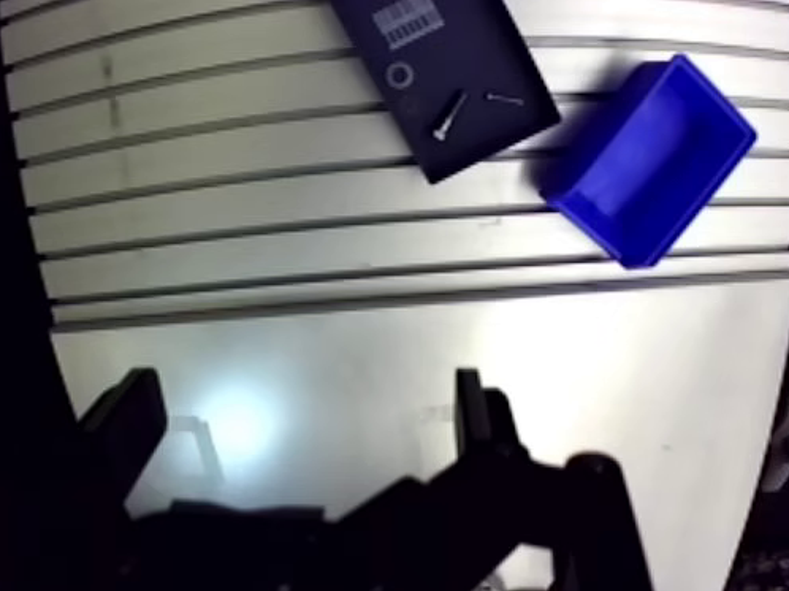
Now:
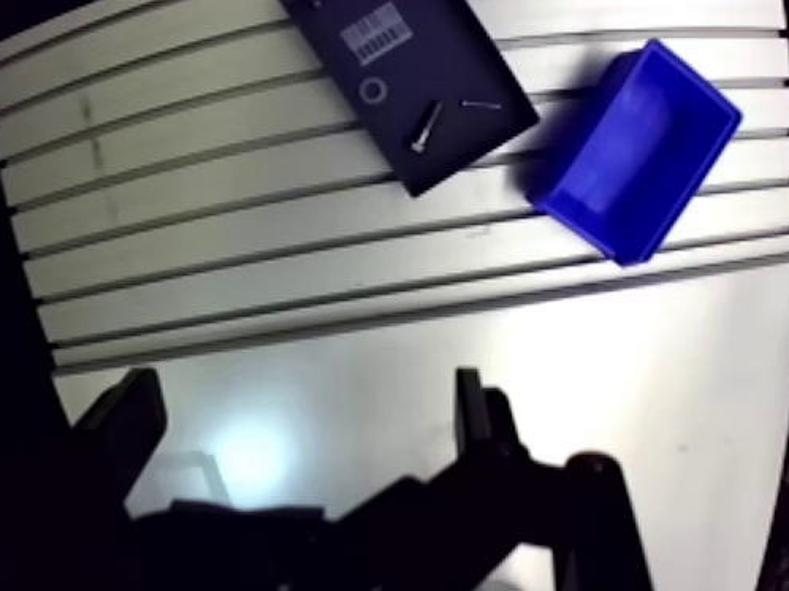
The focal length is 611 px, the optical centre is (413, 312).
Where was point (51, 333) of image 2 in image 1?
[52, 290]
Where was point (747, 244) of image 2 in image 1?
[746, 258]
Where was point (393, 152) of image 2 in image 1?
[415, 138]
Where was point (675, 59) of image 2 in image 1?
[699, 74]
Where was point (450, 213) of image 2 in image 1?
[464, 201]
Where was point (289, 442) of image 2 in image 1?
[281, 411]
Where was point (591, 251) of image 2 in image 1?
[597, 250]
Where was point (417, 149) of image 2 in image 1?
[438, 137]
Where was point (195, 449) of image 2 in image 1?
[189, 414]
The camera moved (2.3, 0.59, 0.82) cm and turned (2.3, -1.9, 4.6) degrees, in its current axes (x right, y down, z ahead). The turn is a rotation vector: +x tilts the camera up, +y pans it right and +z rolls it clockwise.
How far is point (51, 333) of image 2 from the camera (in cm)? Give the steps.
Same point in image 1: (52, 290)
Lens distortion: too large to triangulate
Depth ≈ 56.1 cm
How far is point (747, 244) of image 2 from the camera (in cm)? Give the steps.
Same point in image 1: (746, 258)
Lens distortion: too large to triangulate
Depth ≈ 53.8 cm
